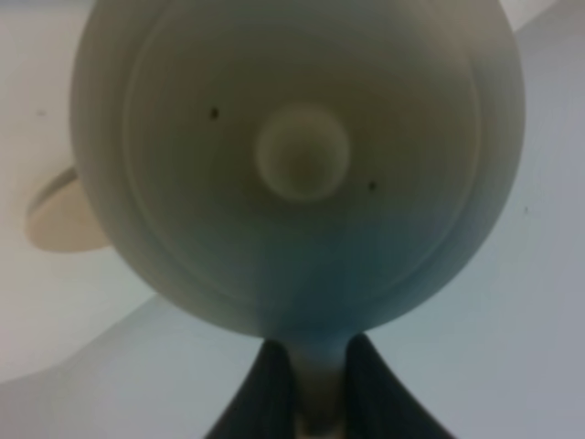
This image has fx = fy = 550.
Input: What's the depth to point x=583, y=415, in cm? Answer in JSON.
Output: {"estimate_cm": 41.8}
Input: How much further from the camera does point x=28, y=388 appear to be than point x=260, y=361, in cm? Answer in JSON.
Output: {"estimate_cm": 62.2}
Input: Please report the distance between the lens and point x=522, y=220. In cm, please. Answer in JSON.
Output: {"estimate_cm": 41.3}
